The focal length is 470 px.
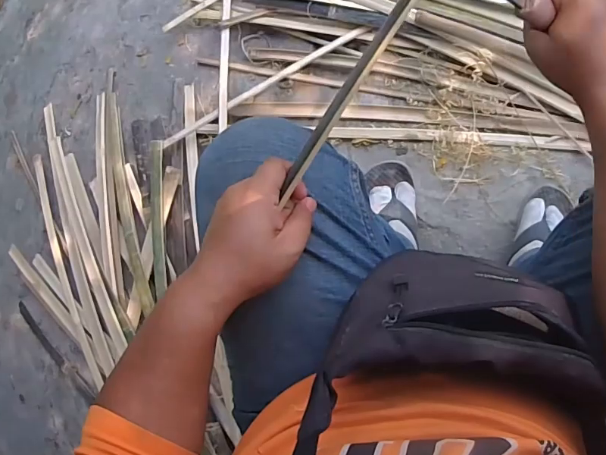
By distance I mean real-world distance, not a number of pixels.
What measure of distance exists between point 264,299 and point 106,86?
2.272ft

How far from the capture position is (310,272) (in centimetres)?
42.5

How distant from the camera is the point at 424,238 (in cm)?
77.2

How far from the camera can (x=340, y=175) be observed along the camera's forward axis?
17.74 inches

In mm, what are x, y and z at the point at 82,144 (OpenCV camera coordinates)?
(-470, -156, 897)

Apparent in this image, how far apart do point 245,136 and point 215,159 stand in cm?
3.6

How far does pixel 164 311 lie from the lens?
361mm

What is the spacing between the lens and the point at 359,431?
0.993 feet

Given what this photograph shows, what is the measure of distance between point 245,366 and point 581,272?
1.100 ft

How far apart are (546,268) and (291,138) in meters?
0.277

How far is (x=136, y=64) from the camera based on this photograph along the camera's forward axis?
0.897 metres

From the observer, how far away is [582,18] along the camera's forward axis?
29.0cm

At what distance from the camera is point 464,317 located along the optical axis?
333 mm

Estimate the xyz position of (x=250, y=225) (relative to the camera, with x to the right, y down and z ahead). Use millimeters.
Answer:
(-40, -1, 360)

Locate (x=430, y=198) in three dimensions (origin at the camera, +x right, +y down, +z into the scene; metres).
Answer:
(0.216, -0.047, 0.770)

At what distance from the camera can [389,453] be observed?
27.9cm
